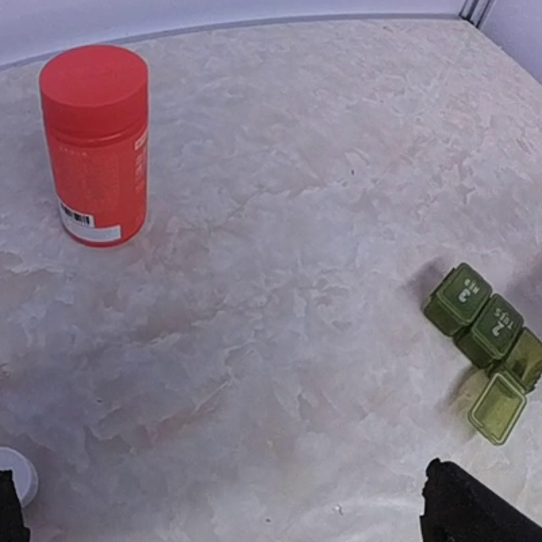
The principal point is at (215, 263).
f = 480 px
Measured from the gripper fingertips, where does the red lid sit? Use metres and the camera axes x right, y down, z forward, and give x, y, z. (-0.056, -0.129, 0.104)
